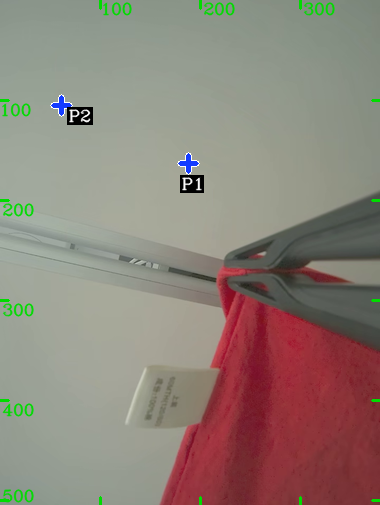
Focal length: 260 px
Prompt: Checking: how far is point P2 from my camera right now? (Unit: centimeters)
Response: ~33 cm

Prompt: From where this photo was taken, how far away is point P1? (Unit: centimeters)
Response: ~36 cm

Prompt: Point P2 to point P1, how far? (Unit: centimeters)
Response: ~16 cm

